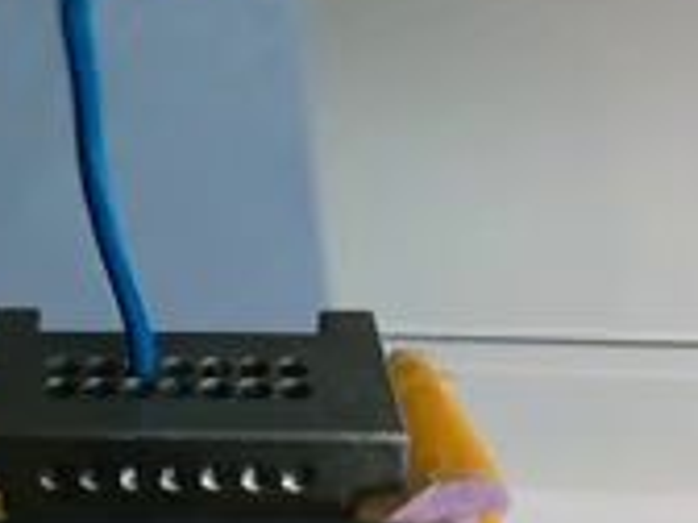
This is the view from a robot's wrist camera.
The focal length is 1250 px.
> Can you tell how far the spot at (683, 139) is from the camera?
It's 0.801 meters away.
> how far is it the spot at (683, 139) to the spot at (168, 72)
Roughly 0.339 meters.
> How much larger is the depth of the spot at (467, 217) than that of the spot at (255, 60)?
0.183 meters more distance.
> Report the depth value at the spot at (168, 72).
Approximately 0.631 meters.
